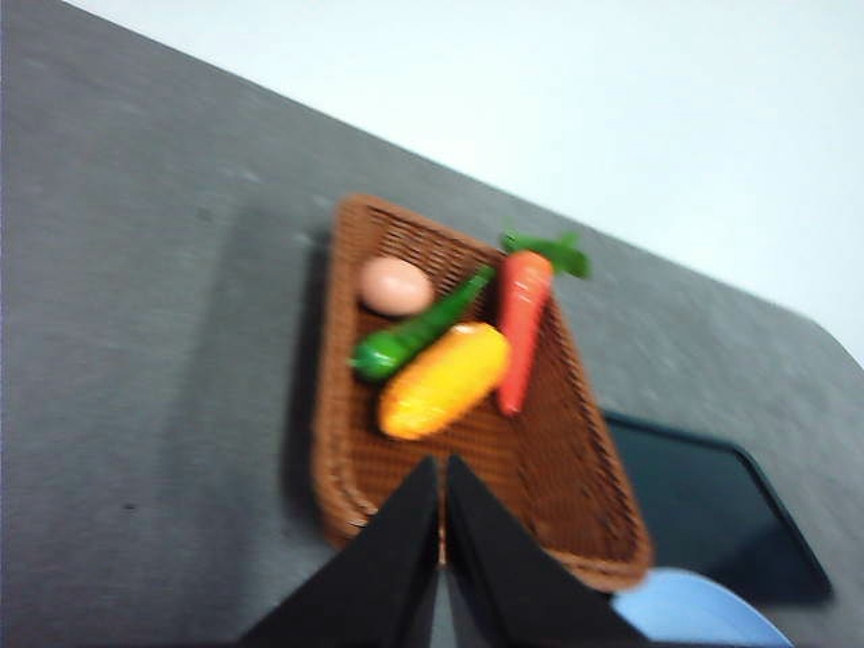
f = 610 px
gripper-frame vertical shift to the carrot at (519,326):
Down: 9.3cm.
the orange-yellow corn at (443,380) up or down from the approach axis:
Down.
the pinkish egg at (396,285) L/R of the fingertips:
Left.
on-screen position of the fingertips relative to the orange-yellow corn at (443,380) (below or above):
Below.
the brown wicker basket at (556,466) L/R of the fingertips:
Right.
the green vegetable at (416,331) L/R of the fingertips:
Left.
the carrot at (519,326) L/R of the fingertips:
Right.
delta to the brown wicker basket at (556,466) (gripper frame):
Right: 7.5cm, then down: 15.9cm, then forward: 24.3cm.
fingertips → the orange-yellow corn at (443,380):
25.3cm.
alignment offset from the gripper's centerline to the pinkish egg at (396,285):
Left: 3.4cm, then down: 5.8cm.
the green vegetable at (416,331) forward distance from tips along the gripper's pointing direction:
28.8cm.
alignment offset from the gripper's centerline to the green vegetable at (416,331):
Left: 1.9cm, then down: 8.1cm.
